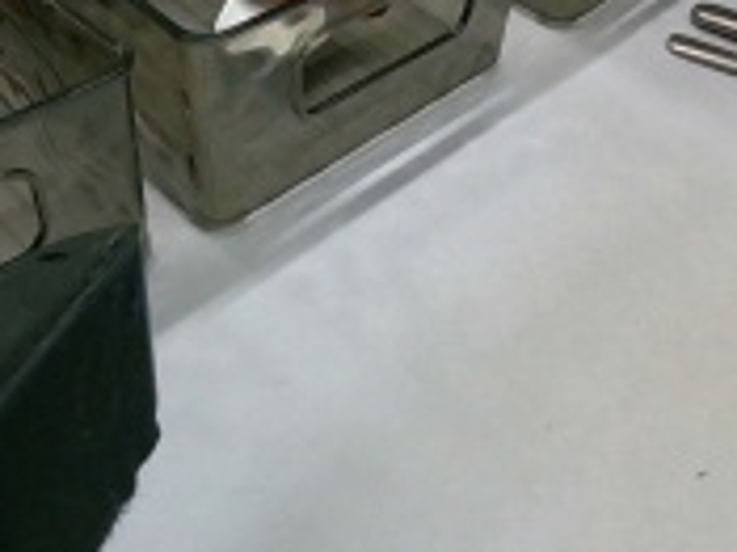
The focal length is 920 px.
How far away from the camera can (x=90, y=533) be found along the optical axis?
0.088 m

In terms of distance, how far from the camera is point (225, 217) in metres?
0.295

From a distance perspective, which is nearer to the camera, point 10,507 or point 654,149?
point 10,507

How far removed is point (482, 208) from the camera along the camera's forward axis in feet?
1.032

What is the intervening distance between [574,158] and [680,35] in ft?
0.331

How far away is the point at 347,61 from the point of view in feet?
1.184

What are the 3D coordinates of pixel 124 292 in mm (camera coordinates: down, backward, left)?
(2, -94, 24)

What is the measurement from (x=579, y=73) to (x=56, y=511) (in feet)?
1.071

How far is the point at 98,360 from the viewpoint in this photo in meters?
0.088

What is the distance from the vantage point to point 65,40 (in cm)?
25.7

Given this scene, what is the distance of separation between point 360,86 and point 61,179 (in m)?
0.109

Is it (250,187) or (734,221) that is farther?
(734,221)

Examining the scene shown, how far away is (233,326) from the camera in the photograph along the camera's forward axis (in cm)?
27.5

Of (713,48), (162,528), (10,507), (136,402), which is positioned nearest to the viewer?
(10,507)

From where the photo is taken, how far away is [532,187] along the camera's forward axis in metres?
0.322

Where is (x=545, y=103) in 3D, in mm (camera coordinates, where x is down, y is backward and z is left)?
(-68, -354, -70)

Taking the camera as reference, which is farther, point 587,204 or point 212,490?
point 587,204

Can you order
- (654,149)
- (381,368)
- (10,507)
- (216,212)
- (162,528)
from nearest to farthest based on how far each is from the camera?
(10,507), (162,528), (381,368), (216,212), (654,149)

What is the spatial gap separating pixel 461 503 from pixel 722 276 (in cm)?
12.6

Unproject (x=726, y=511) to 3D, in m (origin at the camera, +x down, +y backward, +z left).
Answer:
(0.063, -0.246, -0.097)

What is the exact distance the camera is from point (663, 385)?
0.271 meters

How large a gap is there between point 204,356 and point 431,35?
0.155 metres
